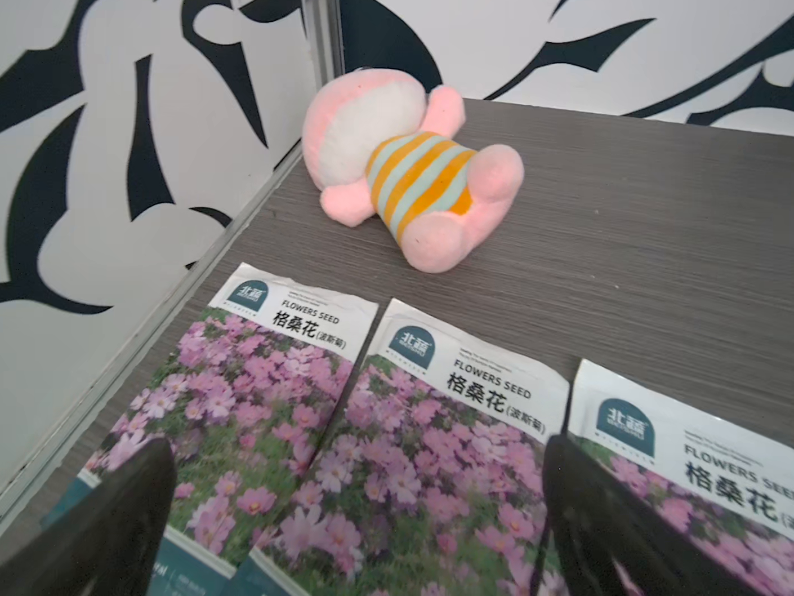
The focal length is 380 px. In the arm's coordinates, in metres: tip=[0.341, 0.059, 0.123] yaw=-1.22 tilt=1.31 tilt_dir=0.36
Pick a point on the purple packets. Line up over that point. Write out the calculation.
Purple packets: at (438, 435)
Going straight down, the gripper lands at: (364, 555)
Offset right in the picture ≈ 0.041 m
Offset up in the picture ≈ 0.047 m
Picture right, in the arm's axes = (cos(yaw), sin(yaw)) = (cos(-1.22), sin(-1.22)) = (0.344, -0.939)
Picture up, in the arm's axes = (-sin(yaw), cos(yaw)) = (0.939, 0.344)
Move = offset right * picture right + offset up * picture up = 0.041 * (0.344, -0.939) + 0.047 * (0.939, 0.344) = (0.058, -0.022) m
New position = tip + move = (0.341, 0.059) + (0.058, -0.022) = (0.399, 0.037) m
Length of the move = sqrt(0.058^2 + (-0.022)^2) = 0.062 m
Lined up before moving (within 0.02 m)? 0.062 >= 0.02, so no
